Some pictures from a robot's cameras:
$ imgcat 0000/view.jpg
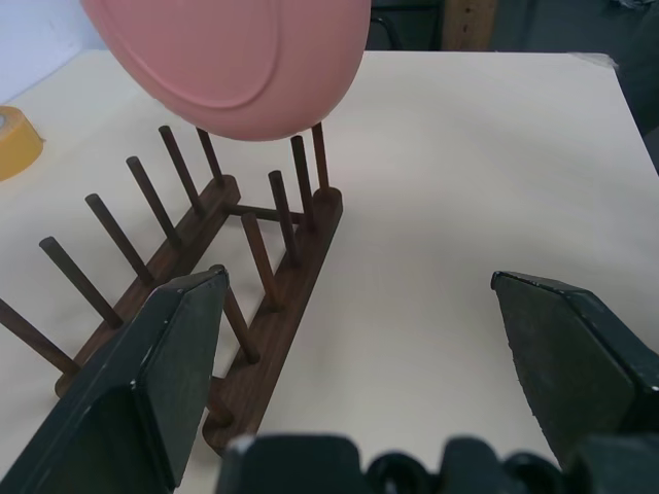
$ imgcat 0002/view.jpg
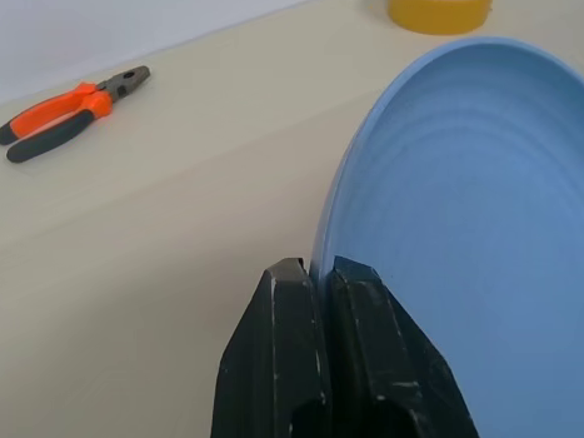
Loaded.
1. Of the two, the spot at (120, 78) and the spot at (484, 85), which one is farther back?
spot at (120, 78)
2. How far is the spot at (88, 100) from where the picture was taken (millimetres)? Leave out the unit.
399
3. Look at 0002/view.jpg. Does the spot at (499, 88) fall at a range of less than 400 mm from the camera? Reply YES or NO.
YES
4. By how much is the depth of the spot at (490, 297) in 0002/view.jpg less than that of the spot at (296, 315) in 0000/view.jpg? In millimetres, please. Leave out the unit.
99
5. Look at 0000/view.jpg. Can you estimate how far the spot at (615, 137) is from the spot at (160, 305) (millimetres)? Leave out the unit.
416
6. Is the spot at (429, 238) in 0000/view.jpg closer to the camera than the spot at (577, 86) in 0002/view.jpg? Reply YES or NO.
NO
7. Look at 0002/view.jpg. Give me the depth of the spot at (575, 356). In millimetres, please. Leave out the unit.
166
